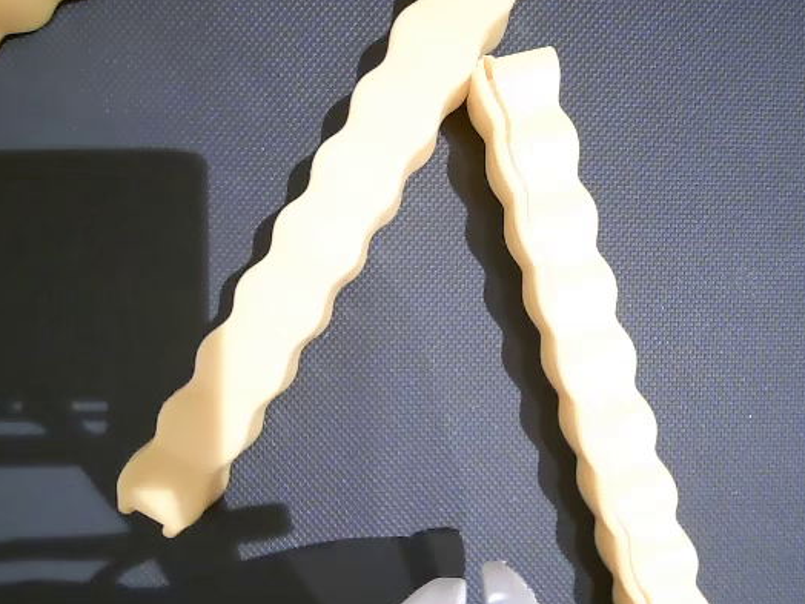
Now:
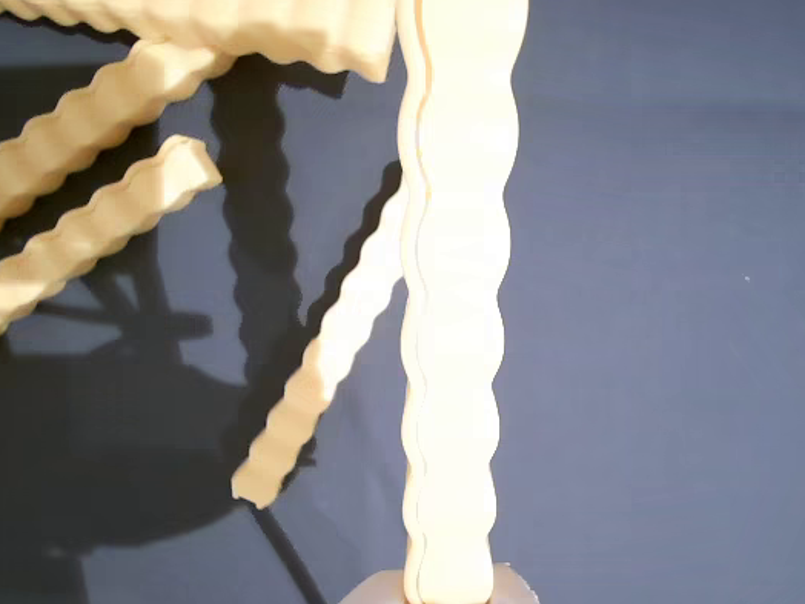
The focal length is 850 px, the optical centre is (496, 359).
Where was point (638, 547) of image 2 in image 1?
[776, 576]
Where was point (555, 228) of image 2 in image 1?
[656, 87]
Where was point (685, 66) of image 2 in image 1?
out of view
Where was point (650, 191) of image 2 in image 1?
[777, 54]
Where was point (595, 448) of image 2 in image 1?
[719, 415]
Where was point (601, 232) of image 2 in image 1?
[718, 99]
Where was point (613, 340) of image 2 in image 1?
[742, 250]
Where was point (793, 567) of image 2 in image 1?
out of view
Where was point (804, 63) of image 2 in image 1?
out of view
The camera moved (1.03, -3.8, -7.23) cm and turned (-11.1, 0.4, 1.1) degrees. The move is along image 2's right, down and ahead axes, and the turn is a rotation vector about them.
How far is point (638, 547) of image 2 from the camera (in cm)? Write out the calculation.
Same point in image 1: (776, 576)
Lens distortion: too large to triangulate
Estimated depth ≈ 20.7 cm
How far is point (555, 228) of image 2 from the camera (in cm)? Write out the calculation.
Same point in image 1: (656, 87)
Lens distortion: too large to triangulate
Estimated depth ≈ 18.9 cm
